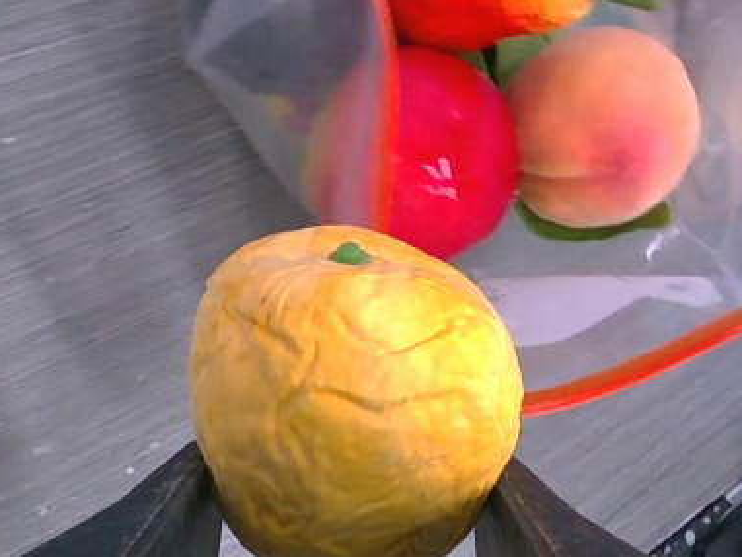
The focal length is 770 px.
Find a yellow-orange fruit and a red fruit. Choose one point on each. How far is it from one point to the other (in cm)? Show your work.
Yellow-orange fruit: at (606, 104), depth: about 26.0 cm
Red fruit: at (454, 156), depth: about 25.0 cm
Gap across the image: about 5.8 cm
Depth gap = 26.0 - 25.0 = 1.0 cm
Total distance = sqrt(gap across the image^2 + depth gap^2) = sqrt(5.8^2 + 1.0^2) = 5.9 cm
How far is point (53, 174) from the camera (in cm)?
28.7
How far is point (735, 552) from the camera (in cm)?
44.0
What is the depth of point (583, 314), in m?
0.253
